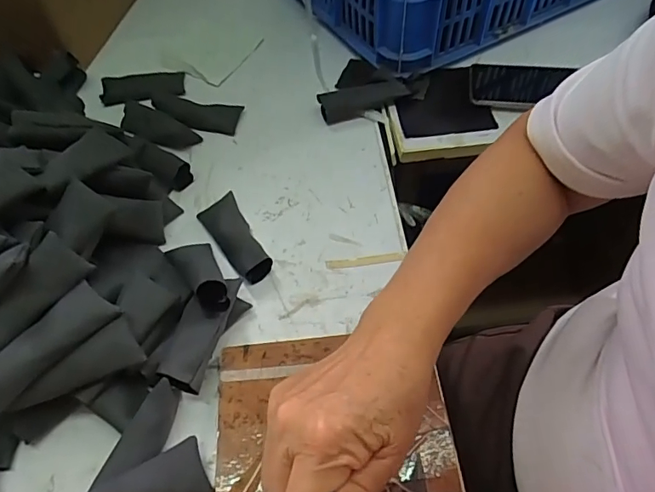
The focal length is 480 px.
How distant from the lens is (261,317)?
0.439 m

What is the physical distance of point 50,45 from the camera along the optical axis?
2.000ft

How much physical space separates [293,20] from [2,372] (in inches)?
22.61

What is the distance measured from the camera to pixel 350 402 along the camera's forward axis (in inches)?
8.55

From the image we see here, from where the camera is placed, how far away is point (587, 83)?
0.978 ft

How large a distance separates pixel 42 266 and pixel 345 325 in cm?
25.0

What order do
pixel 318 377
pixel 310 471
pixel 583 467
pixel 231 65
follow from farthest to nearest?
1. pixel 231 65
2. pixel 583 467
3. pixel 318 377
4. pixel 310 471

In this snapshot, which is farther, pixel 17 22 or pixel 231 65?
pixel 231 65

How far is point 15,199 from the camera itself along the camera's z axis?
0.371m

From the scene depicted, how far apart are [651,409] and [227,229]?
0.371 m

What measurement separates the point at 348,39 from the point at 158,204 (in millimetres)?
337

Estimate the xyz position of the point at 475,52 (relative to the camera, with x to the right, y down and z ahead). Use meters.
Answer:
(0.190, -0.250, 0.618)

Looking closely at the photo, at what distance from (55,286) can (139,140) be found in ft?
0.729

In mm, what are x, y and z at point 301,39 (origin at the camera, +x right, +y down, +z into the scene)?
(-36, -283, 657)

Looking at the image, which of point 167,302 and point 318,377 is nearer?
point 318,377

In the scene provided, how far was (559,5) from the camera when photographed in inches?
25.38

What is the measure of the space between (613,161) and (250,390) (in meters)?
0.305

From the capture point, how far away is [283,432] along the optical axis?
218mm

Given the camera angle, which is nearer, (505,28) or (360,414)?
(360,414)

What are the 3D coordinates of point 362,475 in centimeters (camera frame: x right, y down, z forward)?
(1.5, 9.9, 20.7)

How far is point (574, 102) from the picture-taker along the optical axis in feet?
0.989

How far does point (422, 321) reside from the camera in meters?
0.258

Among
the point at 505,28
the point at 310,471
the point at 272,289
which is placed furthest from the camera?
the point at 505,28
